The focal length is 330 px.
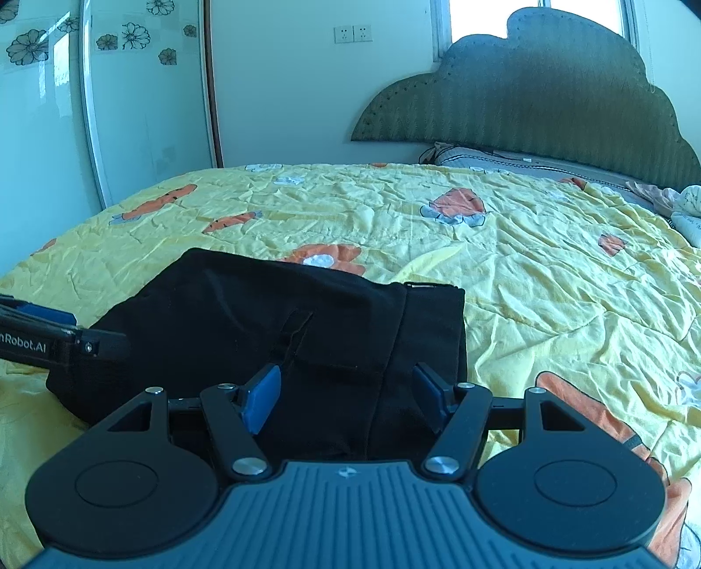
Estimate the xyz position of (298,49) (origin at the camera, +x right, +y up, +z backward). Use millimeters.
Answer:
(-230, 1155, -1226)

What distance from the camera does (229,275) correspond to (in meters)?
0.278

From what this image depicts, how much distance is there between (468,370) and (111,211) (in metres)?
0.744

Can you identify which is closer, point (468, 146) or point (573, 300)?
point (573, 300)

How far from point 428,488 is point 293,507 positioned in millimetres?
24

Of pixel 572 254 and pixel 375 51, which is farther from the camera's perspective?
pixel 375 51

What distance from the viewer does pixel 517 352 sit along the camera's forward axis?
215 mm

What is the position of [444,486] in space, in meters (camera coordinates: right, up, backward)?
(0.018, -0.035, -0.050)

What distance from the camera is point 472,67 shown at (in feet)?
3.608

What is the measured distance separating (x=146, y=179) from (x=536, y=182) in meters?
1.364

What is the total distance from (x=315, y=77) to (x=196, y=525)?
1641mm

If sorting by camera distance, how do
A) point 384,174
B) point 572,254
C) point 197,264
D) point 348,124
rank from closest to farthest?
point 197,264, point 572,254, point 384,174, point 348,124

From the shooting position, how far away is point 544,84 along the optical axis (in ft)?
3.421

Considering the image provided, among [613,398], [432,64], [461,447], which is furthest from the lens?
[432,64]

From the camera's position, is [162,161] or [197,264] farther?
[162,161]

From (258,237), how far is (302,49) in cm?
135.3

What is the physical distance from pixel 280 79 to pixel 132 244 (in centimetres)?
132.2

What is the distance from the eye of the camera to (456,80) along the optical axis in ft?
3.780

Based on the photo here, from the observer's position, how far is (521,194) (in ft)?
1.830

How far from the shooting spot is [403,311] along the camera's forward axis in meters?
0.211

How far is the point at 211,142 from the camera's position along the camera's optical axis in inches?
58.92

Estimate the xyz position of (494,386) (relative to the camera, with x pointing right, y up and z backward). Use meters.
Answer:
(0.095, -0.060, -0.191)

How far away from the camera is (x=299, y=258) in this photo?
0.357 m
